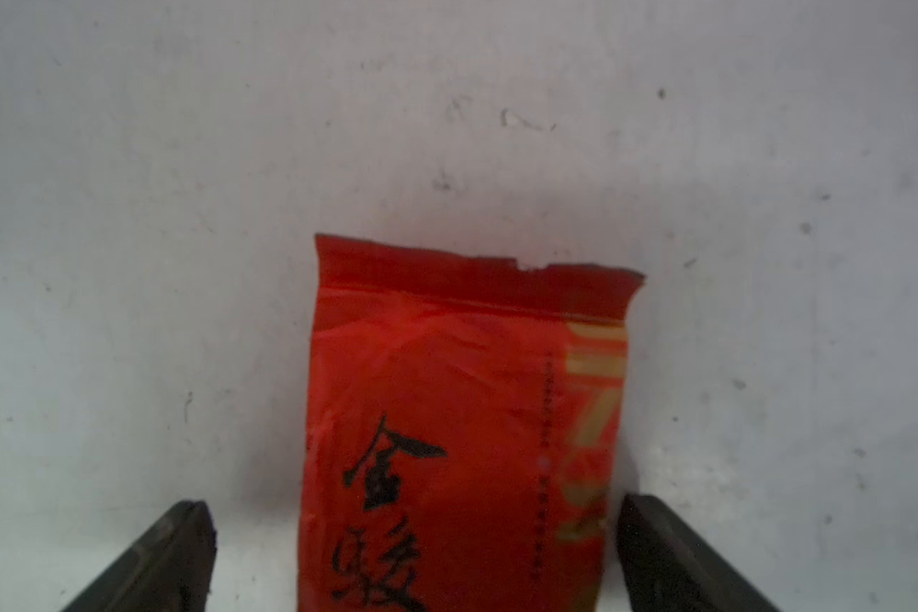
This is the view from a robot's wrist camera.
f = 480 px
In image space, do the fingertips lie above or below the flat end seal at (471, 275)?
Below.
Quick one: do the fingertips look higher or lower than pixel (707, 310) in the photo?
Lower.
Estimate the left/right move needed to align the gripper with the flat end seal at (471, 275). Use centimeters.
Right: 1.3 cm.
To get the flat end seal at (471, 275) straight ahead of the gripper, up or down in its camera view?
Up.
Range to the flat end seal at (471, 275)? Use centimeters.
8.2 cm.
